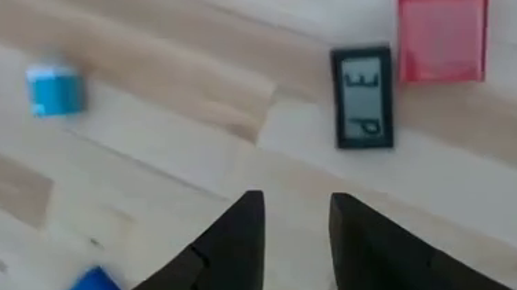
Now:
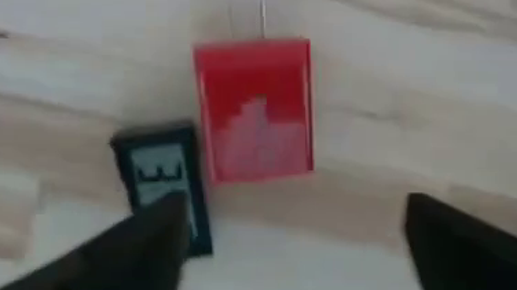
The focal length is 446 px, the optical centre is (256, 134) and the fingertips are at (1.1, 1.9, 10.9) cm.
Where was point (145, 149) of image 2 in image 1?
[352, 59]
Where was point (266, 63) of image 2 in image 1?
out of view
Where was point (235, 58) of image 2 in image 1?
out of view
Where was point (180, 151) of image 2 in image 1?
[378, 64]
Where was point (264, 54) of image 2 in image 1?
out of view
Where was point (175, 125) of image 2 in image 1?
[377, 45]
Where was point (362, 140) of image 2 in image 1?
out of view
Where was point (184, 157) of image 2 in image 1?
[381, 69]
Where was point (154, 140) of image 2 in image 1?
[360, 54]
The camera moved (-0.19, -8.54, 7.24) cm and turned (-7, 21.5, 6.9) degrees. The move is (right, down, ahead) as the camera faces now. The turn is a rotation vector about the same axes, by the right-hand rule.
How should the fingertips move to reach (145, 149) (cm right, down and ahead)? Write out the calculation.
Same point in image 1: (352, 59)
Lens distortion: small
Corrected for the turn = (352, 59) rotated by (7, -21.5, -6.9) degrees = (170, 1)
Disparity in y = 1 - 149 = -148 px
Pixels from centre = 1 - 134 = -133 px
Depth = (focal length * move down - pixels from centre * move ahead) / disparity = (446 * (-8.54) - (-133) * 7.24) / (-148) = (-3808.84 - (-962.92)) / (-148) = -2845.92 / (-148) = 19.2 cm
Right of the camera = (x - centre x) * depth / focal length = (145 - 256) * 19.2 / 446 = -4.8 cm
Down from the camera = (y - centre y) * depth / focal length = (149 - 134) * 19.2 / 446 = 0.6 cm
Offset = (right, down, depth) - fingertips = (-4.8, 0.6, 19.2) - (1.1, 1.9, 10.9) = (-5.9, -1.3, 8.3) cm
Between the fingers? no
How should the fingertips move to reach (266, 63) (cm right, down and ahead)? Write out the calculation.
Same point in image 1: out of view, so can't triangulate
Estimated depth ~ 16.3 cm
Right of the camera = (x - centre x) * depth / focal length = (266 - 256) * 16.3 / 446 = 0.4 cm
Down from the camera = (y - centre y) * depth / focal length = (63 - 134) * 16.3 / 446 = -2.6 cm
Offset = (right, down, depth) - fingertips = (0.4, -2.6, 16.3) - (1.1, 1.9, 10.9) = (-0.7, -4.5, 5.4) cm
Between the fingers? no
